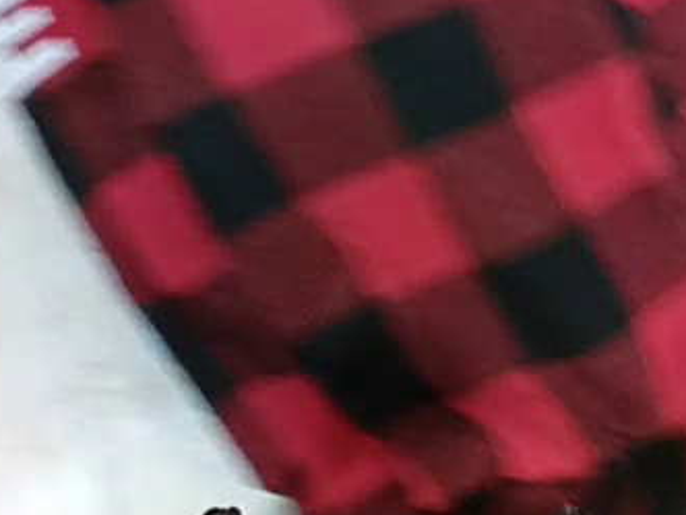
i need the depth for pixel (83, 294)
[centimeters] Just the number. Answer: 21
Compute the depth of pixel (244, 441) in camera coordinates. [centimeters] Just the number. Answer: 19
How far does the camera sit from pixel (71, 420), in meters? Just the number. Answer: 0.20
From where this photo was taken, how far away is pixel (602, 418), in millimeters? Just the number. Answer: 197
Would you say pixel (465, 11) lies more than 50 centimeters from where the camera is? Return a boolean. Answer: False
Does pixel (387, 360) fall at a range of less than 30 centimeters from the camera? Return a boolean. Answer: True
